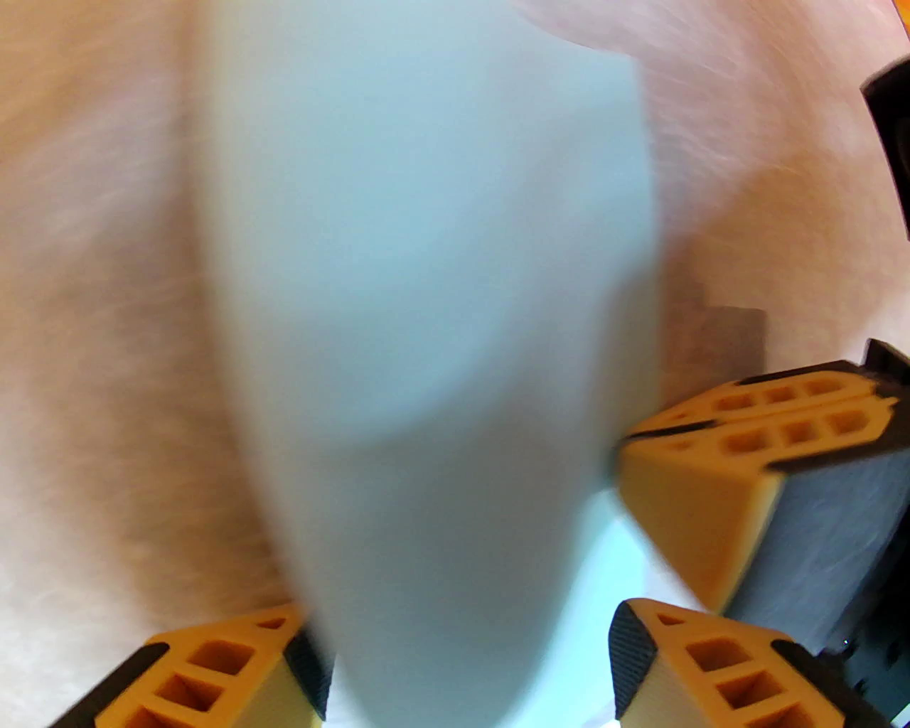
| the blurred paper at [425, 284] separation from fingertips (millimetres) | 63 |
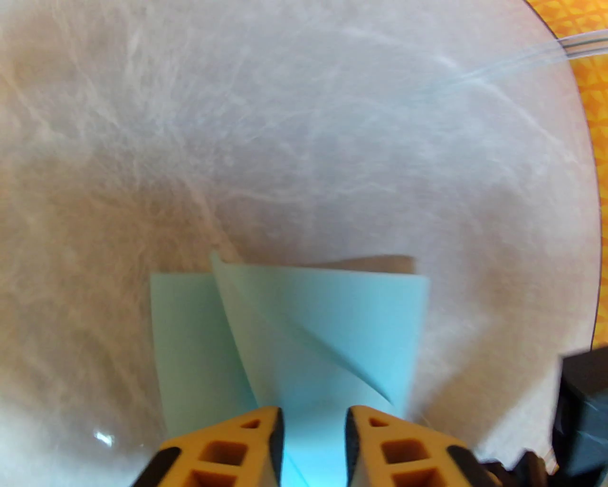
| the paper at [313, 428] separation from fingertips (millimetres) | 25 |
